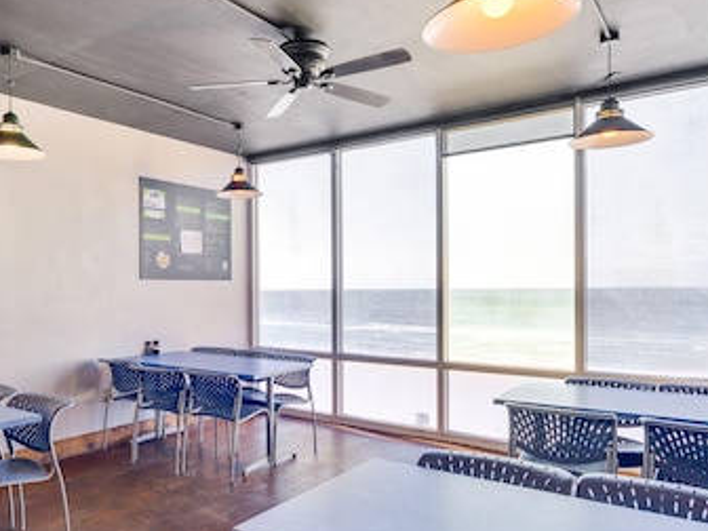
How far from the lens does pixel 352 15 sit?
3.42 m

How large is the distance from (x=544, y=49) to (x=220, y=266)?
3.69 meters

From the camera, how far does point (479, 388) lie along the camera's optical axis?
207 inches

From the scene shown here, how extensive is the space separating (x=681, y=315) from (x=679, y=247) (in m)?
0.49

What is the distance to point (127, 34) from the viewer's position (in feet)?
10.9

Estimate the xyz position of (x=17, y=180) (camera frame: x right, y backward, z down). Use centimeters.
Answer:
(-267, -406, -68)

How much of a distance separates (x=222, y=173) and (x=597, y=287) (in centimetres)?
387

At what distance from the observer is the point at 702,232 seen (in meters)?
4.57

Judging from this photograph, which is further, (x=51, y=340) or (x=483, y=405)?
(x=483, y=405)

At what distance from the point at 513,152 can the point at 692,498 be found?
3.87 metres

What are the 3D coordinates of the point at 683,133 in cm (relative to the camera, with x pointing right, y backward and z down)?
(233, -469, -94)

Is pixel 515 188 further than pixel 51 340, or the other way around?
pixel 515 188

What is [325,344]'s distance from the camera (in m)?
6.14

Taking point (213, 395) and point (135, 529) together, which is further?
point (213, 395)

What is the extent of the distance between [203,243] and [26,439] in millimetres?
3350

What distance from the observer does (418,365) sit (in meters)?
5.53

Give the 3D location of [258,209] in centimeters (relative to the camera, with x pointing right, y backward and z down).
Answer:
(-118, -657, -65)

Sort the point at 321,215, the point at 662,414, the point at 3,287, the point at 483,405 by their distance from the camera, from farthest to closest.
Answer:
1. the point at 321,215
2. the point at 483,405
3. the point at 3,287
4. the point at 662,414

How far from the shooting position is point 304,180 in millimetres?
6383

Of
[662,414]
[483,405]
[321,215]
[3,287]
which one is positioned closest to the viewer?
[662,414]

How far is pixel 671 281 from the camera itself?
464 centimetres

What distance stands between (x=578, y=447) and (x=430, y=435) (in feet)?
8.34

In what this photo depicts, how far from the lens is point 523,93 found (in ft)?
16.3
